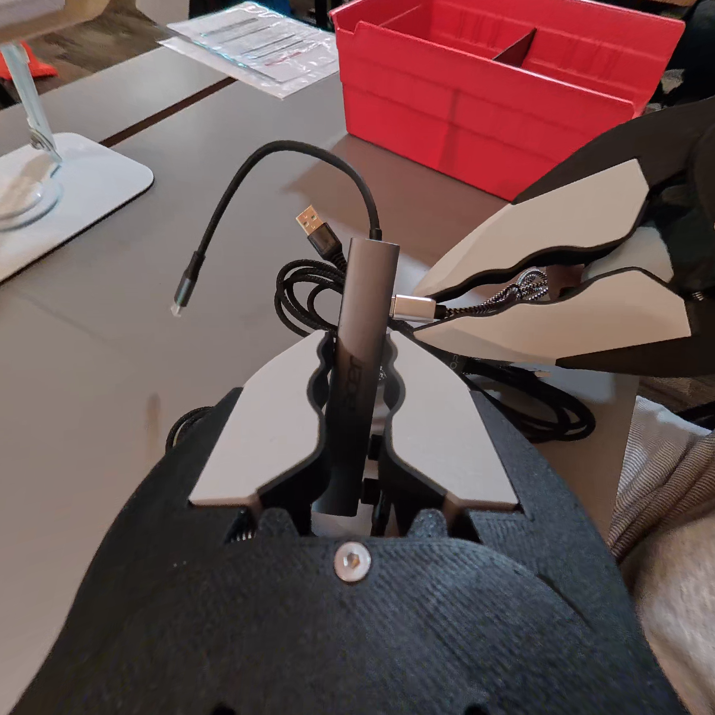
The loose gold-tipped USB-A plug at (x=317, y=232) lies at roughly 15.1 cm from the camera.
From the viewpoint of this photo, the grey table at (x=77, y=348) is 22.8 cm away.
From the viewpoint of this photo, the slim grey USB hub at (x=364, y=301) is 12.6 cm away.
